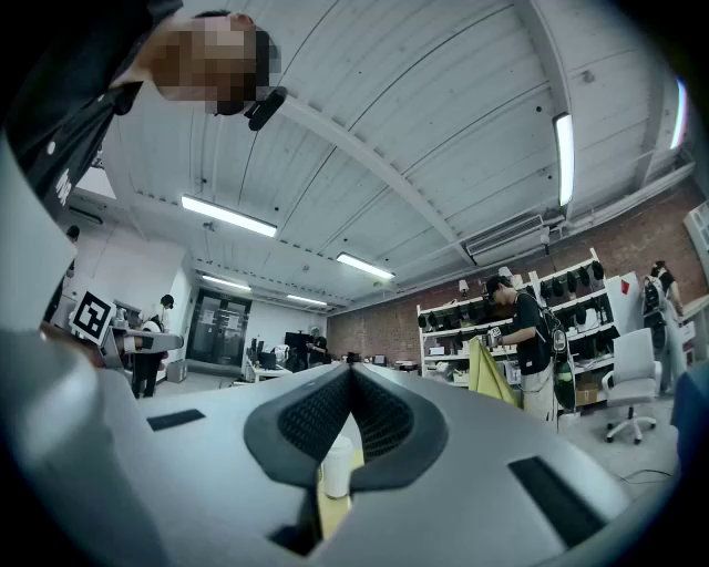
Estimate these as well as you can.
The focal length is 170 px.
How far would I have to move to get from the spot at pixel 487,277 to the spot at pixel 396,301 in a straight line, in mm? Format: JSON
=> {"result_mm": 2282}
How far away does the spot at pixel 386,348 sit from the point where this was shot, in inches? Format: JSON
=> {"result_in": 163.8}
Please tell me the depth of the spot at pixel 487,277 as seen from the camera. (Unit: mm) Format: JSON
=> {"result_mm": 2638}
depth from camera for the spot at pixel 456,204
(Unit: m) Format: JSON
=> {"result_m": 1.930}
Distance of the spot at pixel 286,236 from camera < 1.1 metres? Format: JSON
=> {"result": false}
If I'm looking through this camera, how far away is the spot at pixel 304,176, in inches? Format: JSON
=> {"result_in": 66.4}
